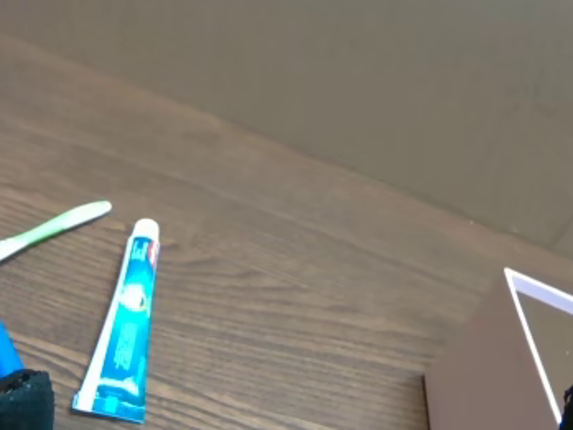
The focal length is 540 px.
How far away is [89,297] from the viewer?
32.0 cm

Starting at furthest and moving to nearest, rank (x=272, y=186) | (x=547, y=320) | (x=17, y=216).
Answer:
(x=272, y=186), (x=17, y=216), (x=547, y=320)

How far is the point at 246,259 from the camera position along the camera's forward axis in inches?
16.04

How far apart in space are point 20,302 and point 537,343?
0.311 m

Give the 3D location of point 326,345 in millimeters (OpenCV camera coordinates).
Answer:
(28, 88, 362)

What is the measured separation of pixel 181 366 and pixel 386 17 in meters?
0.398

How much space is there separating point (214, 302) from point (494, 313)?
0.176m

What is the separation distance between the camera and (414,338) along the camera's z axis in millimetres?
404

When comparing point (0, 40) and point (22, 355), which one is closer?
point (22, 355)

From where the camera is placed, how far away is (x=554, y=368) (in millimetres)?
346

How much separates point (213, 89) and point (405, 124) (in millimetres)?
215

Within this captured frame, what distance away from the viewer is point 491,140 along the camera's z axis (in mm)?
590

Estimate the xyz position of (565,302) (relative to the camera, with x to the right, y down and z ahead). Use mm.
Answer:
(170, 53, 318)

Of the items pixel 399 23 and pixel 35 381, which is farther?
pixel 399 23

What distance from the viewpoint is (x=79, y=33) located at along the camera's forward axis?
1.861 ft

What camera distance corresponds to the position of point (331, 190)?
560mm

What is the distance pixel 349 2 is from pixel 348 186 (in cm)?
18.8

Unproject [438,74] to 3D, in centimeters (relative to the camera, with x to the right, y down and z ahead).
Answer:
(16.1, -14.7, 55.7)

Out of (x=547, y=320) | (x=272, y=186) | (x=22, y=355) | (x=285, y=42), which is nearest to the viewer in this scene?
(x=22, y=355)

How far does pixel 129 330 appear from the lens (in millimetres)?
290

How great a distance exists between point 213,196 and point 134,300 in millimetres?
172

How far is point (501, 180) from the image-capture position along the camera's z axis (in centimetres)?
61.4
